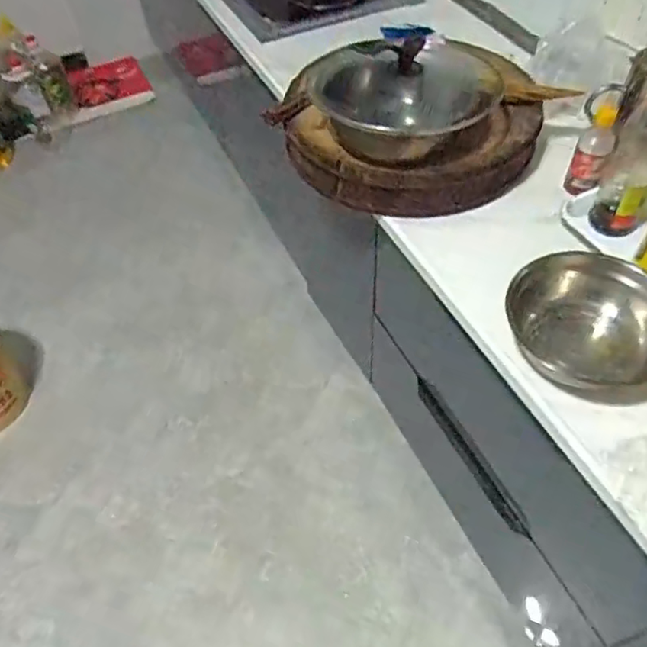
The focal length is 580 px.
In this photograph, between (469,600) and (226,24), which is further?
(226,24)

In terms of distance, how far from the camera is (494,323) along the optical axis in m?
0.90

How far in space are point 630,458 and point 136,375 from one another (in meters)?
1.49

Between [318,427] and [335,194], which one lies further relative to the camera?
[318,427]

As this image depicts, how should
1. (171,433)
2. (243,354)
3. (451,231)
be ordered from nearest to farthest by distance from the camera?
(451,231), (171,433), (243,354)

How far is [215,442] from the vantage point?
1685 mm

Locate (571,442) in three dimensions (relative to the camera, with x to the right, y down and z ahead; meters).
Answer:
(0.333, 0.160, 0.764)

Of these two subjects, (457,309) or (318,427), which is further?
(318,427)

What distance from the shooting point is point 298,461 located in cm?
160.5

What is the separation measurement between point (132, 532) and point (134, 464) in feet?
0.66

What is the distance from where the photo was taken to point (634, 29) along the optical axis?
1.14 m

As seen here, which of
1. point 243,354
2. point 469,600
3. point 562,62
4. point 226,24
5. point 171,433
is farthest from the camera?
point 243,354

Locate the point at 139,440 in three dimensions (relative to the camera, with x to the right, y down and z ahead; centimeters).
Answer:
(-54.6, 34.9, 169.8)

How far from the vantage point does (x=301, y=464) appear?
5.240ft

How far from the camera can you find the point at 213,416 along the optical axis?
1.74 m

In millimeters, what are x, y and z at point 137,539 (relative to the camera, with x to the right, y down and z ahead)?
(-498, 579, 1526)

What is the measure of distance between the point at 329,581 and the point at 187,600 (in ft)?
1.17

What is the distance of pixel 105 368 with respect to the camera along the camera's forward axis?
72.36 inches

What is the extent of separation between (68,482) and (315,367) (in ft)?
2.61

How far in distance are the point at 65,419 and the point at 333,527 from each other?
0.88 m

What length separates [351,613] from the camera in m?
1.36

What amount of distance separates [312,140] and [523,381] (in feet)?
1.84

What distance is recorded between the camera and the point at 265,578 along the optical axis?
4.636ft
